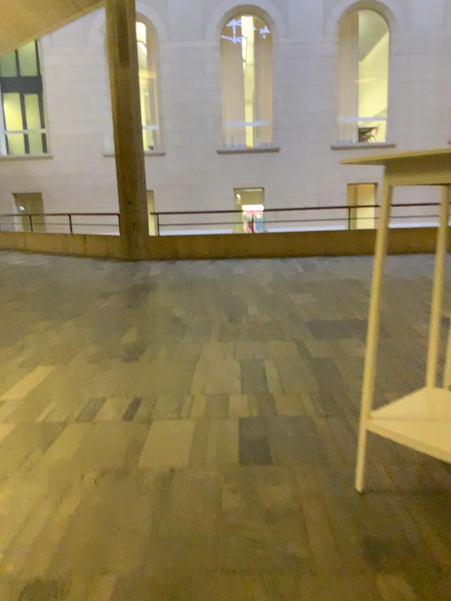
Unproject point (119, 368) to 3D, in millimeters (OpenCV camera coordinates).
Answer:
(-689, 492, 3277)

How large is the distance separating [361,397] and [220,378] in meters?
1.40

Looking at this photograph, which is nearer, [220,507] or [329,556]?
[329,556]

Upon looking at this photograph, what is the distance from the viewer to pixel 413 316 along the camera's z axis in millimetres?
4137

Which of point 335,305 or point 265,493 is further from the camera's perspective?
point 335,305

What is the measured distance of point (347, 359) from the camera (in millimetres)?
3305

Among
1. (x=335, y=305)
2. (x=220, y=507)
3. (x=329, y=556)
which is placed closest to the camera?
(x=329, y=556)

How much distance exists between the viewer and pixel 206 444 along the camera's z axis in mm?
2229

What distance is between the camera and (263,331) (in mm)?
4074

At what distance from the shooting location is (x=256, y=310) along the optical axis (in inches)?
191

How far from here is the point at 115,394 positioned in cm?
284

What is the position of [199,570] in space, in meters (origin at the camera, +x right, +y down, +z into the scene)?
(-0.07, 0.82, 1.47)

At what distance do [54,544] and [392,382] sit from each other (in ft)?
6.65

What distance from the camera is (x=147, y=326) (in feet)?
14.4

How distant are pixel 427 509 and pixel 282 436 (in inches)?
27.9

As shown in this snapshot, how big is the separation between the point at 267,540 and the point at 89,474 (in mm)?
805

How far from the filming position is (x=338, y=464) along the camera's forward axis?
2012 millimetres

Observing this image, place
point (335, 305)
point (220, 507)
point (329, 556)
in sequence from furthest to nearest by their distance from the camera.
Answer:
point (335, 305)
point (220, 507)
point (329, 556)

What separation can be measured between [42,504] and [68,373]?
1.48 m

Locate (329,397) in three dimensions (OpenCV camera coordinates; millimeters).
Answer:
(565, 558, 2697)

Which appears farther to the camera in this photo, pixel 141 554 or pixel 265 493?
pixel 265 493

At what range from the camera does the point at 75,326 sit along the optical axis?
14.6 feet

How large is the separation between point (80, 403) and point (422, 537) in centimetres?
184
